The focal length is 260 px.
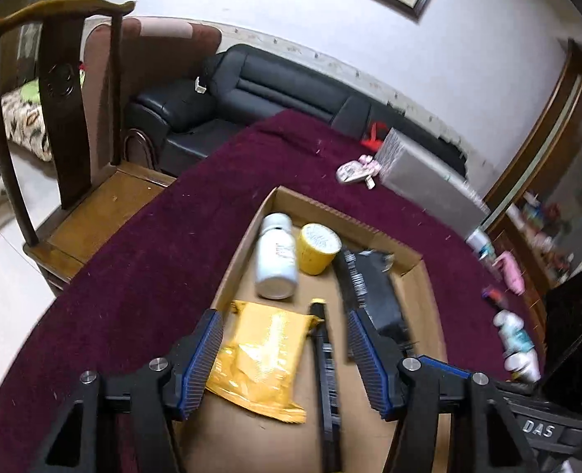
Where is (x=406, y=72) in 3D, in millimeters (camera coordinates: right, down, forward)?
(746, -1061, 1252)

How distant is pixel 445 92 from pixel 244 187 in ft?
5.65

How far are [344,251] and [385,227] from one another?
160 millimetres

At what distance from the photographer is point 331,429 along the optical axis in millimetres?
126

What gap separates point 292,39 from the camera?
1254 mm

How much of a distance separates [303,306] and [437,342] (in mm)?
138

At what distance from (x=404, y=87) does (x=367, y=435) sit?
1765mm

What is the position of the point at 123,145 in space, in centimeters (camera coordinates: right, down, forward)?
(-80.9, -45.6, 98.4)

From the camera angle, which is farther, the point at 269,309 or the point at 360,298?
the point at 360,298

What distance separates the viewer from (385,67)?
126.6 centimetres

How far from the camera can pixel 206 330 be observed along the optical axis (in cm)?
9.2

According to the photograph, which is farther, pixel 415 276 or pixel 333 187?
pixel 333 187

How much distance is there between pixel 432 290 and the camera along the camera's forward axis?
0.32 metres

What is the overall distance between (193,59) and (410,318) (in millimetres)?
1574

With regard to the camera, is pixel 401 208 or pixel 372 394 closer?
pixel 372 394

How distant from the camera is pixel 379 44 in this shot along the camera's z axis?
1180 mm

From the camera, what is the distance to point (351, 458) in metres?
0.12

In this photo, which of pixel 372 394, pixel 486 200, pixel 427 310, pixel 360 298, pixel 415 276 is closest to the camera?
pixel 372 394

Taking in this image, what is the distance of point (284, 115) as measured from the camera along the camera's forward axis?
563 mm

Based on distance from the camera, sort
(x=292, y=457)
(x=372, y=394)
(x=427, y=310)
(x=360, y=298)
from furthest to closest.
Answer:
1. (x=427, y=310)
2. (x=360, y=298)
3. (x=292, y=457)
4. (x=372, y=394)

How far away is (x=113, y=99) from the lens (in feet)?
1.49

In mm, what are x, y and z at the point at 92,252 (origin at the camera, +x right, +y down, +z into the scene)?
(-397, 26, 393)

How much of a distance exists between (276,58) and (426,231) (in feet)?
4.41
